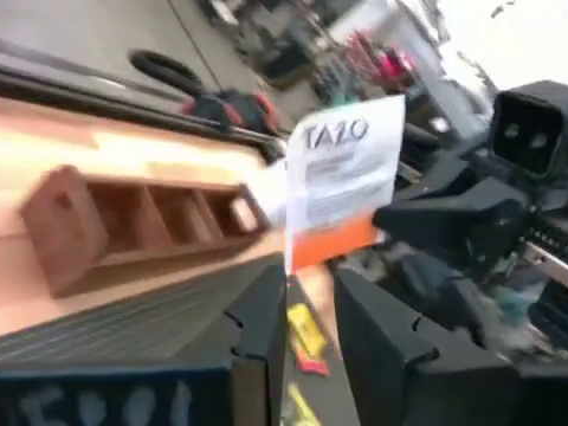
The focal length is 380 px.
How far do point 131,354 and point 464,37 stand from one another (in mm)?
4747

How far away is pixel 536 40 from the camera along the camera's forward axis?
143.08 inches

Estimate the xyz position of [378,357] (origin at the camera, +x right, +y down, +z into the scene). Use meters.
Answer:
(0.018, 0.028, 0.072)

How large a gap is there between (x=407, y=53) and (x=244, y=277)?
441.4cm

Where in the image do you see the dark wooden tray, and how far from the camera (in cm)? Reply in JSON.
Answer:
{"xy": [135, 220], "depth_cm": 33.7}

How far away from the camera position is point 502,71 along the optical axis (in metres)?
3.925

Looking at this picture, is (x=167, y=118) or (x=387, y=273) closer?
(x=167, y=118)

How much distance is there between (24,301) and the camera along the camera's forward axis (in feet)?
0.828

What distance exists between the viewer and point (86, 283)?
0.933 feet

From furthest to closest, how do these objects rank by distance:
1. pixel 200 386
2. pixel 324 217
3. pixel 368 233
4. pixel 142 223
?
1. pixel 142 223
2. pixel 368 233
3. pixel 324 217
4. pixel 200 386

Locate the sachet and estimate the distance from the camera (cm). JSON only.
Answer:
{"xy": [342, 166], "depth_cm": 17.7}

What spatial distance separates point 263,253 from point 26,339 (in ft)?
1.101

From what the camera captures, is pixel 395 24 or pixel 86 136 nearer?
pixel 86 136

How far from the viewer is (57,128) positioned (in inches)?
14.33

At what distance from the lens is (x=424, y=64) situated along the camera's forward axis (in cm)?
421.4

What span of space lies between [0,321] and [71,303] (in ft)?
0.159

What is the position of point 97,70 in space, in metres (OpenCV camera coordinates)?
(-1.008, -0.771, 2.056)

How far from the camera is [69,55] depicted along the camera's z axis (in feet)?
6.344

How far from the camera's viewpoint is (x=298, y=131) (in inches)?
6.14
